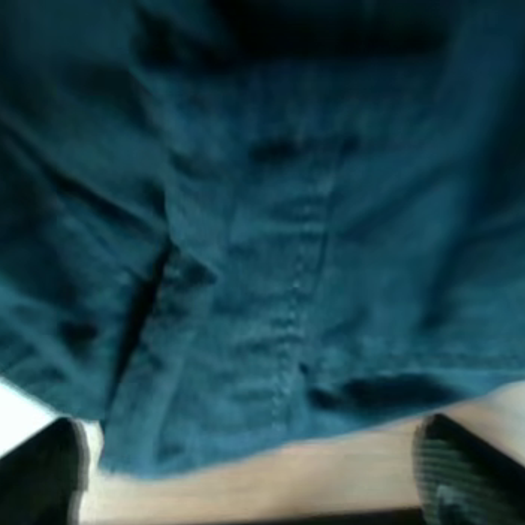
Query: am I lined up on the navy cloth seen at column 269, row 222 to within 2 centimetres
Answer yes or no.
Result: no
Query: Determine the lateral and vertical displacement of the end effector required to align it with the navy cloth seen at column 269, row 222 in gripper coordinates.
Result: right 0.5 centimetres; up 3.7 centimetres
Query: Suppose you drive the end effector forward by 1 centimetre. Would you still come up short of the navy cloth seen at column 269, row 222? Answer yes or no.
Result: yes
